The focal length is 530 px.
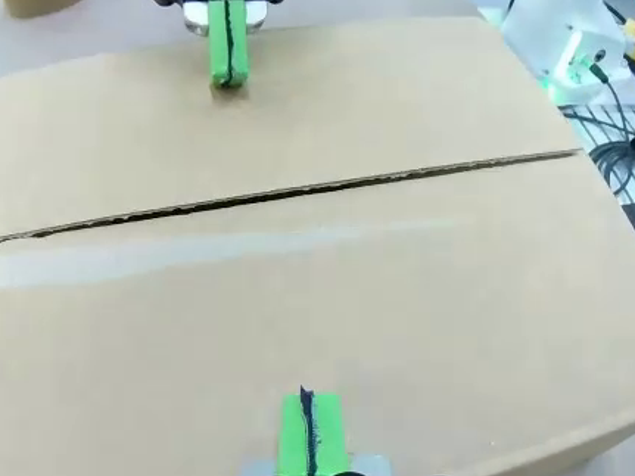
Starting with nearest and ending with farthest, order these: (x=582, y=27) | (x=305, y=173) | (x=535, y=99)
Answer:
1. (x=305, y=173)
2. (x=535, y=99)
3. (x=582, y=27)

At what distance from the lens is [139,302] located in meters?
0.17

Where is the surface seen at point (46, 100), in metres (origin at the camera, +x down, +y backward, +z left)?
(-0.072, -0.243, 0.137)

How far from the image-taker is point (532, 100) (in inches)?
10.16

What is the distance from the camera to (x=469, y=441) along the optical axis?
0.493 ft

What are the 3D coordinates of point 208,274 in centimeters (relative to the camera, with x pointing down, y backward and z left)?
(1.2, -17.6, 3.6)

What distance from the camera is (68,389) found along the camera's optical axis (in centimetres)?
14.9

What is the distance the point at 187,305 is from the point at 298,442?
6.7 cm

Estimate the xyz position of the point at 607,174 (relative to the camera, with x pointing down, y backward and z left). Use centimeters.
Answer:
(-8.0, -57.8, -35.1)

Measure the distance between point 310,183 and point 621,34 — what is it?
687 millimetres

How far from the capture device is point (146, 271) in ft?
0.57

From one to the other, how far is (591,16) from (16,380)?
73.4 cm

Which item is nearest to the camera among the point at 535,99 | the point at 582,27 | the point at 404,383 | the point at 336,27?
the point at 404,383

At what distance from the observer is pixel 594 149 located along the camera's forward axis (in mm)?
608

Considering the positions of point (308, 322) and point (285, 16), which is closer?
point (308, 322)

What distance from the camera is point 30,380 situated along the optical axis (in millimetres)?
149

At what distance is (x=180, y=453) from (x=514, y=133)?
195mm

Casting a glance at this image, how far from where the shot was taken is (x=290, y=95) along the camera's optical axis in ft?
0.81

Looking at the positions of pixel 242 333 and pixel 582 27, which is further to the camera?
pixel 582 27

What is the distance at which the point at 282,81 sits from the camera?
0.833 ft

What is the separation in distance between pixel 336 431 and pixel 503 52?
0.24 metres

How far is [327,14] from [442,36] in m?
0.24

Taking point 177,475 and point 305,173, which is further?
point 305,173
